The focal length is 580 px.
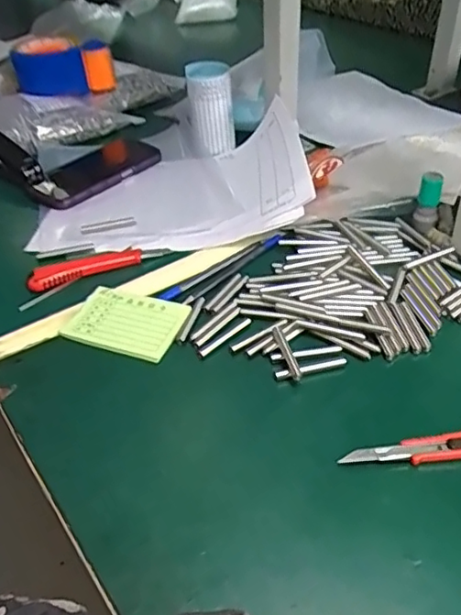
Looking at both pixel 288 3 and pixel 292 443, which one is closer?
pixel 292 443

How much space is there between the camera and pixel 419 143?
721 mm

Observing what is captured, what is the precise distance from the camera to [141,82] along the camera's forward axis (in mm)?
931

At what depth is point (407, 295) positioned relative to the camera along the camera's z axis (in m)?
0.52

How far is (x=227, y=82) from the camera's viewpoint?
73.9 centimetres

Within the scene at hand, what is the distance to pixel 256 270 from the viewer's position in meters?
0.56

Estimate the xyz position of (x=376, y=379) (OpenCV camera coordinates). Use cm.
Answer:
(11.4, 5.7, 45.1)

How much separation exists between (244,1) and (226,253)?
41.92 inches

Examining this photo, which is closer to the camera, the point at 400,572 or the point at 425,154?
the point at 400,572

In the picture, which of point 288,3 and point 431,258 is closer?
point 431,258

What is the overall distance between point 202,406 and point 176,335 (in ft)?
0.26

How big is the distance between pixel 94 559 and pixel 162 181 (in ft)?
1.68

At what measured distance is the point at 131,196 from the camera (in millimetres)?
735

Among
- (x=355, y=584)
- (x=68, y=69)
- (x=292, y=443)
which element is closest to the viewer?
(x=355, y=584)

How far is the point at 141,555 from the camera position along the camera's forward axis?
346mm

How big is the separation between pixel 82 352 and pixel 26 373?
0.05m

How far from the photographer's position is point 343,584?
33.2 cm

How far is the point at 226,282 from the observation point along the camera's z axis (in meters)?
0.55

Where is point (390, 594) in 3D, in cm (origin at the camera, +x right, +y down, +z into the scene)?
(9.2, 16.4, 32.6)

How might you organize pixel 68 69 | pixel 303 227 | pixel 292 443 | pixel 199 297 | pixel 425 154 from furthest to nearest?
1. pixel 68 69
2. pixel 425 154
3. pixel 303 227
4. pixel 199 297
5. pixel 292 443

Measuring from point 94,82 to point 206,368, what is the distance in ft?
1.93

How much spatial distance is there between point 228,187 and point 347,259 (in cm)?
21.0

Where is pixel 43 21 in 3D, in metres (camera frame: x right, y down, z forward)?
(-0.432, -0.661, 1.388)
